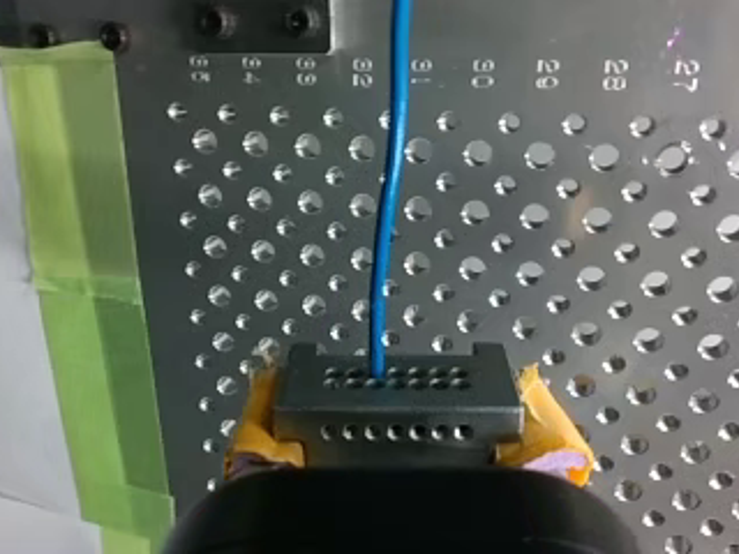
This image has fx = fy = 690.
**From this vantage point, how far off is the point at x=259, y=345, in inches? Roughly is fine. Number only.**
11

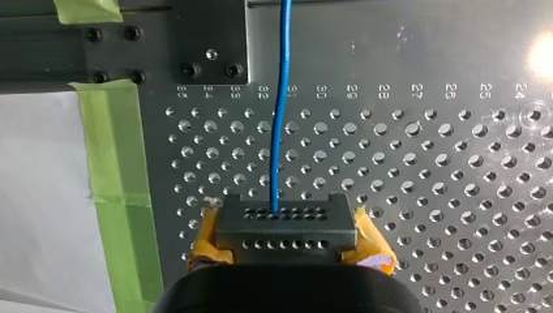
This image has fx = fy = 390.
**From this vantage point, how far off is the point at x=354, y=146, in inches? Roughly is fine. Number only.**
11

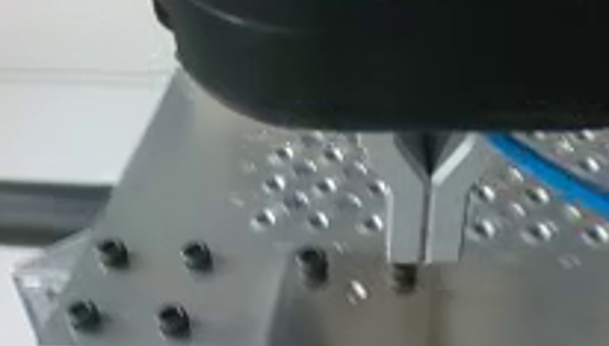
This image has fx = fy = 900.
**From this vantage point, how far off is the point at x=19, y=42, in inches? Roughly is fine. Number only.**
66

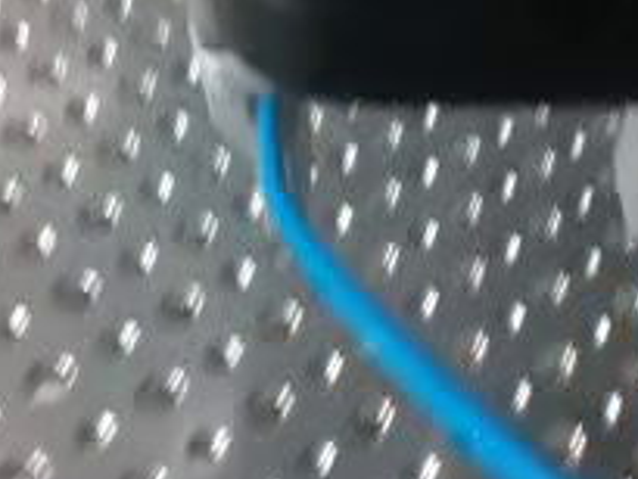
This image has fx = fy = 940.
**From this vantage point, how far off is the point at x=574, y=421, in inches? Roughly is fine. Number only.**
8

